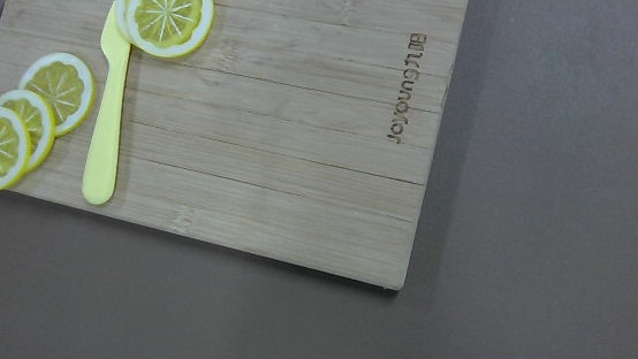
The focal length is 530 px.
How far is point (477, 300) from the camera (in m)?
0.315
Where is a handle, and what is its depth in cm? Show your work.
Pixel: (100, 168)
Opposite edges: (96, 204), (112, 62)
Size in the image = √((112 - 96)² + (204 - 62)²) = 143 px
Real size ≈ 9.6 cm
Distance = focal length × real size / size in the image = 530 × 9.6 / 143 = 35.6 cm
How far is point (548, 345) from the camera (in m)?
0.305
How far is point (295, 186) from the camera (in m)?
0.329
